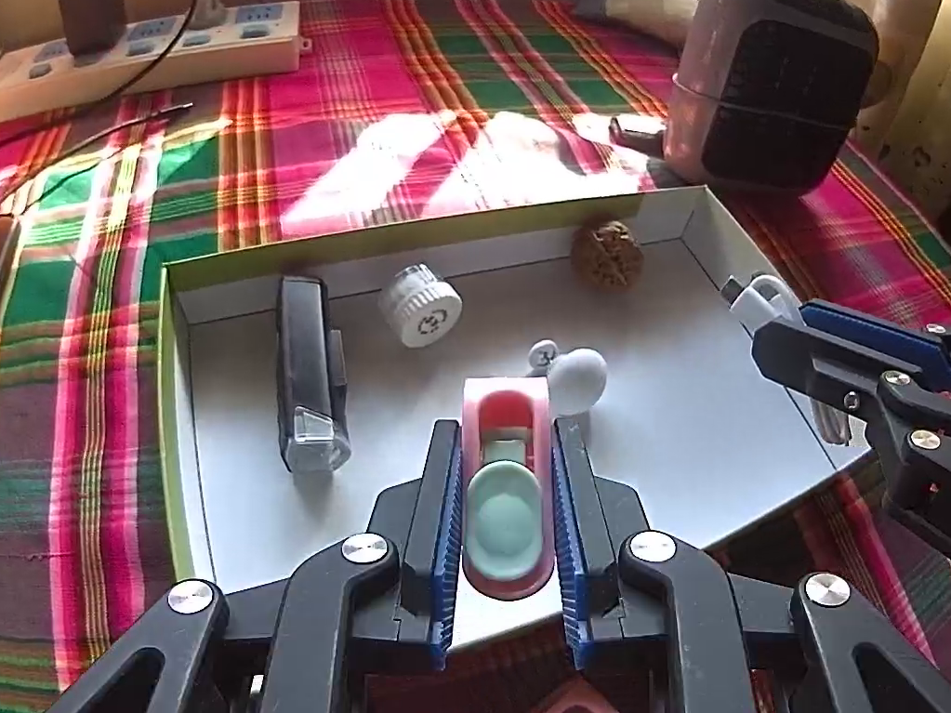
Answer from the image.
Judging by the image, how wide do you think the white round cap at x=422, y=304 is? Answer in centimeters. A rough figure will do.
The white round cap at x=422, y=304 is approximately 3 centimeters in width.
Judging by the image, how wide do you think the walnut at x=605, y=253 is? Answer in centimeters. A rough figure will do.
The walnut at x=605, y=253 is approximately 3 centimeters in width.
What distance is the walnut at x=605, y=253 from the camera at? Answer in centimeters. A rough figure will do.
The distance between the lens and the walnut at x=605, y=253 is 23 centimeters.
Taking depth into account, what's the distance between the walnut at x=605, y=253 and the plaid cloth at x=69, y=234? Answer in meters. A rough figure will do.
The vector from the walnut at x=605, y=253 to the plaid cloth at x=69, y=234 has a length of 0.26 meters.
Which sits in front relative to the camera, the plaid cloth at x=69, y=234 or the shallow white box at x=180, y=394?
In the depth comparison of the plaid cloth at x=69, y=234 and the shallow white box at x=180, y=394, the closer one is the shallow white box.
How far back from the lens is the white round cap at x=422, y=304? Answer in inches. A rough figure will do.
Measured from the camera, the white round cap at x=422, y=304 is 8 inches away.
